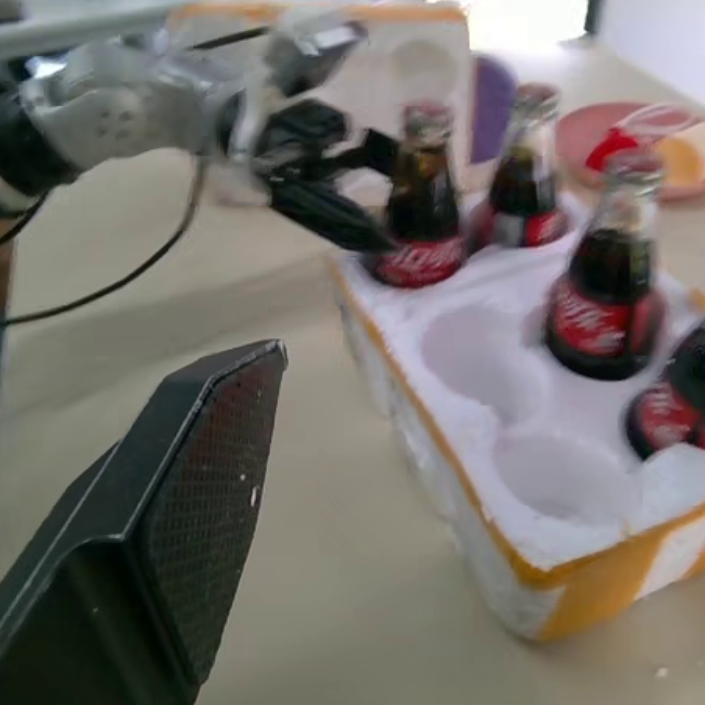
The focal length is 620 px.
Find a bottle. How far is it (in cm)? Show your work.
Position in the image: (607, 311)
Opposite edges: (590, 377), (646, 151)
Span in pixels = sqrt((646 - 590)**2 + (377 - 151)**2) = 233 px
Real span ~ 11.8 cm
Depth = focal length * real span / span in pixels = 620 * 11.8 / 233 = 31.4 cm
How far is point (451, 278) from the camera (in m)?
0.373
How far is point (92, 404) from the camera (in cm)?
42.5
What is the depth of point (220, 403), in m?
0.075
